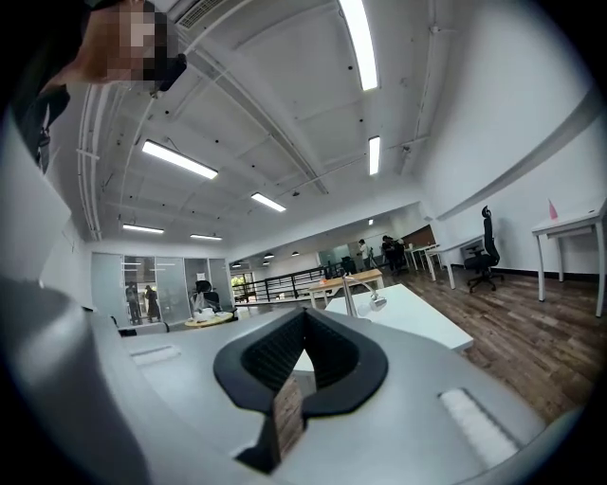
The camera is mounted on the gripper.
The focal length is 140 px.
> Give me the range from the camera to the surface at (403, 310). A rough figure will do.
0.6 m.
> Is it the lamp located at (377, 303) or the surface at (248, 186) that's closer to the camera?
The lamp located at (377, 303).
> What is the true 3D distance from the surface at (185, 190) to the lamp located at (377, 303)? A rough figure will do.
4.6 m.
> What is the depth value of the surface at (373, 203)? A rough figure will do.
3.9 m.
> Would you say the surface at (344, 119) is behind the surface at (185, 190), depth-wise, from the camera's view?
No.
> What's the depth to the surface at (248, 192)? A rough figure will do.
3.9 m.
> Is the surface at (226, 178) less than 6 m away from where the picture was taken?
Yes.
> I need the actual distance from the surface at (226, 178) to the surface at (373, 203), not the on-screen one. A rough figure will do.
4.1 m.
